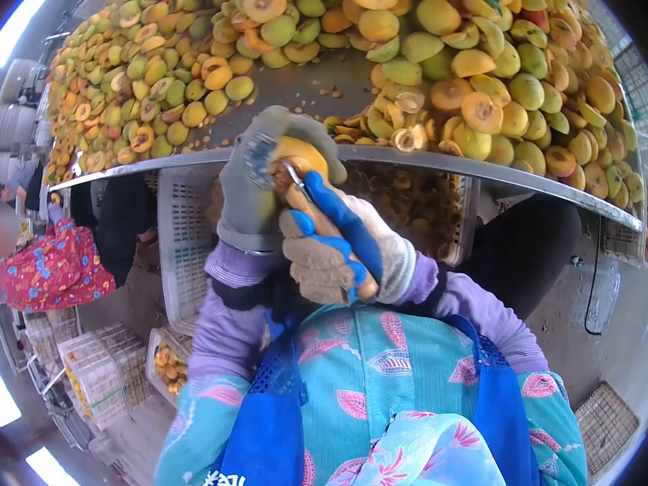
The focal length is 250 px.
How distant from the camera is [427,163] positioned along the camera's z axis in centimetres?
29.2

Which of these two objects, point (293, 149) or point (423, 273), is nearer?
point (293, 149)

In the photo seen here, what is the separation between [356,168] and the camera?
1.715 ft

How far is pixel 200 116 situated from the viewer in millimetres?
415

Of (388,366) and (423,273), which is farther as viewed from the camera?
(423,273)

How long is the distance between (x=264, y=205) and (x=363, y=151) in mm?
171

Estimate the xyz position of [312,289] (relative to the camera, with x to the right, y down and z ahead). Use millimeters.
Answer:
(-10, 38, 205)

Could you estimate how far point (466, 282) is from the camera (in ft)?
0.805

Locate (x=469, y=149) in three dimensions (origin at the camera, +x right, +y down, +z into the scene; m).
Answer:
(0.190, -0.122, 0.266)

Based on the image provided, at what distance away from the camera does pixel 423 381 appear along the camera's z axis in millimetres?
177

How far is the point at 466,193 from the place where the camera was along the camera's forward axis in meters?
0.460

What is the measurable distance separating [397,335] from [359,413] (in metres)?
0.081

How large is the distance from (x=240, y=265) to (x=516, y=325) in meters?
0.321

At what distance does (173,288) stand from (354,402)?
2.277ft

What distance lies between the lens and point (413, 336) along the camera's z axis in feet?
0.682

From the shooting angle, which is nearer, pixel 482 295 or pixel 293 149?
pixel 293 149

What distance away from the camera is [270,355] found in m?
0.226

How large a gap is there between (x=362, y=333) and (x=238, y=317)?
137mm

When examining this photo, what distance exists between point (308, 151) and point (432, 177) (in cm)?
39.7

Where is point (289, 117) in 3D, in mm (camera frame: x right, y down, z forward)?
(-27, -102, 182)

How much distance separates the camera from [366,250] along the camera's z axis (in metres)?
0.203
